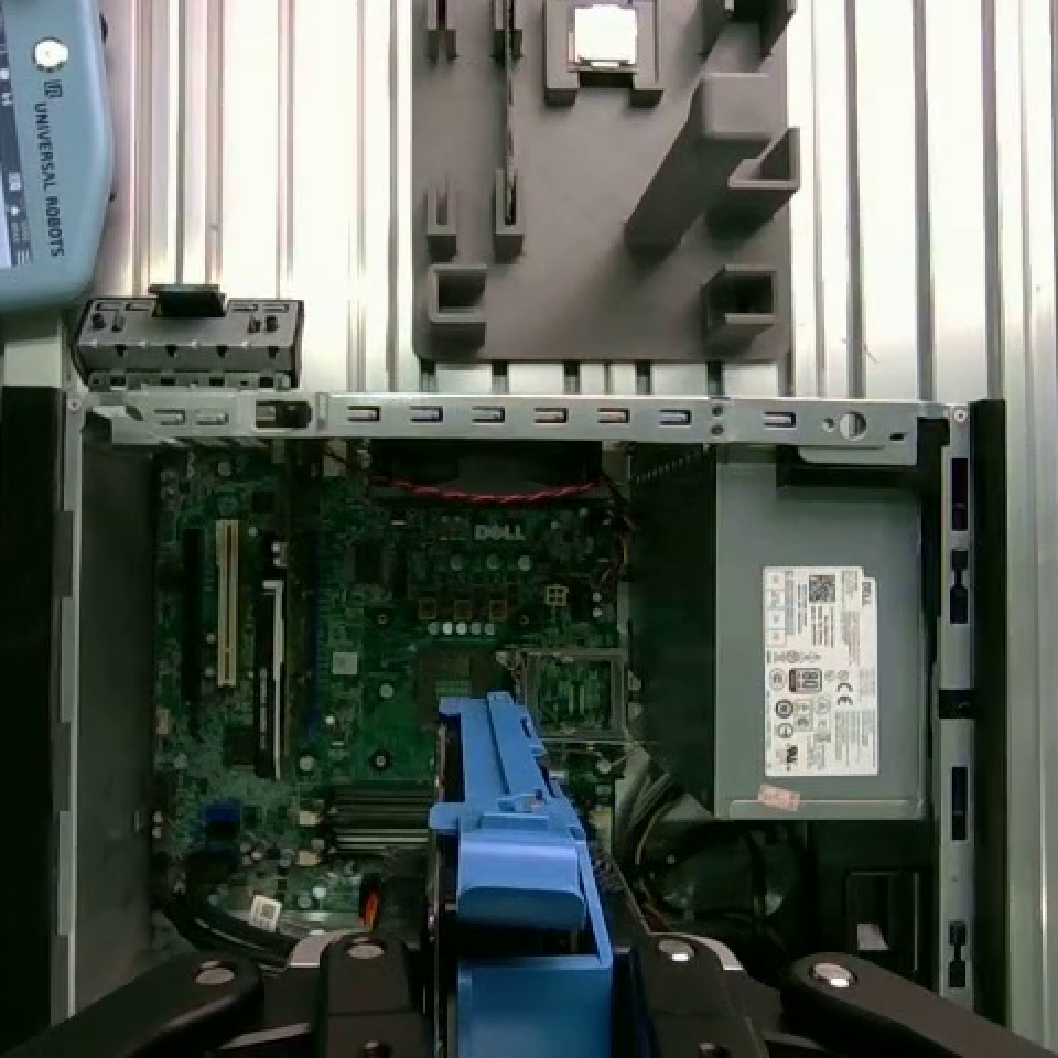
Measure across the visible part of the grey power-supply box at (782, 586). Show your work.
Real size ≈ 12.7 cm
Endpoints: (782, 466), (782, 810)
Size in pixels = 810 - 466 = 344 px
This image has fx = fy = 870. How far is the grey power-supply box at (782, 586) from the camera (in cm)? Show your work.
Distance = focal length * real size / size in pixels = 870 * 12.7 / 344 = 32.1 cm
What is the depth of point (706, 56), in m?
0.475
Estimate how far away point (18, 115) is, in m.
0.446
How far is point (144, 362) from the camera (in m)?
0.351
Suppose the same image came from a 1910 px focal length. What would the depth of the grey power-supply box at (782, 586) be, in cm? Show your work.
Distance = focal length * real size / size in pixels = 1910 * 12.7 / 344 = 70.5 cm
